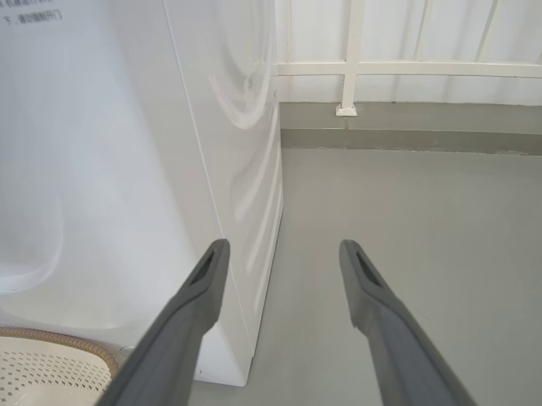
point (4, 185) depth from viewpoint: 22 centimeters
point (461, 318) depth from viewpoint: 48 centimeters
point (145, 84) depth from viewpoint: 14 centimeters
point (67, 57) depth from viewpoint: 13 centimeters
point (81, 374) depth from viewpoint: 39 centimeters
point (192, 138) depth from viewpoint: 20 centimeters
